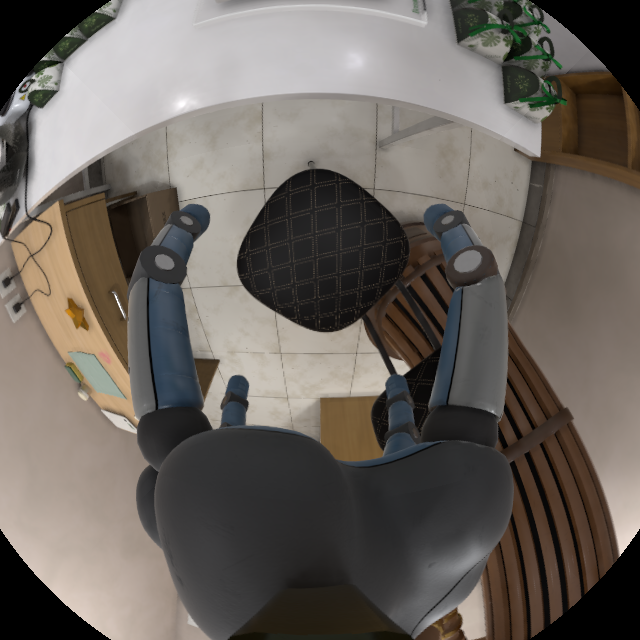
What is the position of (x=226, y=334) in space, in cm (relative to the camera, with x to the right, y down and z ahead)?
(-53.9, 8.4, 125.1)

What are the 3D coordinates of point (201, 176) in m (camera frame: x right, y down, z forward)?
(-0.506, -0.613, 0.759)

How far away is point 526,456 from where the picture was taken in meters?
0.33

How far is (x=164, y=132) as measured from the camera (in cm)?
60.5

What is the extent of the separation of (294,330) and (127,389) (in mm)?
871

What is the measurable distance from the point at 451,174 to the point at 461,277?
106.6cm

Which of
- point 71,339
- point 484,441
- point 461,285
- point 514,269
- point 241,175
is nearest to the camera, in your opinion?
point 484,441

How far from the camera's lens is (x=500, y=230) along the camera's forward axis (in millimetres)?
883

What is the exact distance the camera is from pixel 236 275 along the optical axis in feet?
3.42

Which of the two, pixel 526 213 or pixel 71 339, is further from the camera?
pixel 526 213

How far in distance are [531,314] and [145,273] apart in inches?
56.66

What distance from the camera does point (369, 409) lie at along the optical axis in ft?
4.89

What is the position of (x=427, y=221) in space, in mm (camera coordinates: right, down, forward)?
(65, -60, 121)

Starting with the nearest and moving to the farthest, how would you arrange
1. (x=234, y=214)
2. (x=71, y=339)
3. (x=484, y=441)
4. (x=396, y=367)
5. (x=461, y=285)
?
(x=484, y=441), (x=461, y=285), (x=71, y=339), (x=234, y=214), (x=396, y=367)

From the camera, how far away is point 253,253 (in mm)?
533

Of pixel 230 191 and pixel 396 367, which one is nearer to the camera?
pixel 230 191

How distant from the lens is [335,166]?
771mm

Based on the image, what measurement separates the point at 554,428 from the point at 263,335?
4.293ft

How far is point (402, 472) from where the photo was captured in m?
0.04

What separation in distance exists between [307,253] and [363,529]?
1.785 ft

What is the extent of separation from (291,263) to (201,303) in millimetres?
814

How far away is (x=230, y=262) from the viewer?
1.00 metres
